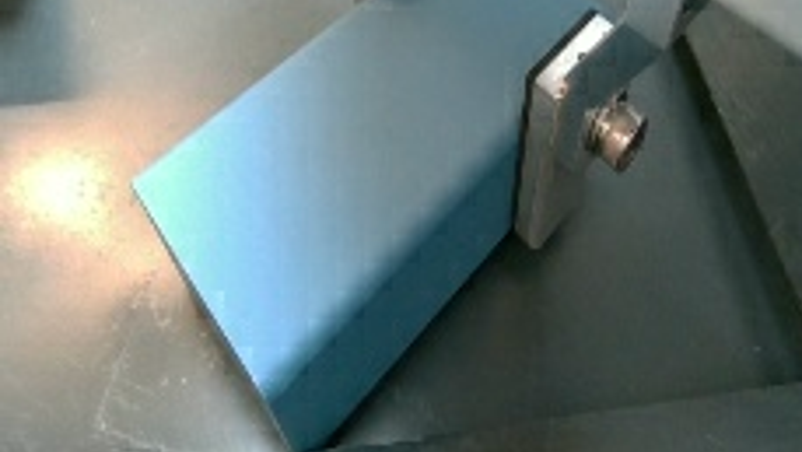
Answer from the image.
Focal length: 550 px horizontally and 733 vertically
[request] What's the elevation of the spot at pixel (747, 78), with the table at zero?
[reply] 1.6 cm
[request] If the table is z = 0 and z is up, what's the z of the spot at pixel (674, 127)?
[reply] 0.0 cm
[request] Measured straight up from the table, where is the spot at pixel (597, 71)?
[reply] 4.1 cm
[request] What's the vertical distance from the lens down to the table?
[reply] 12.0 cm
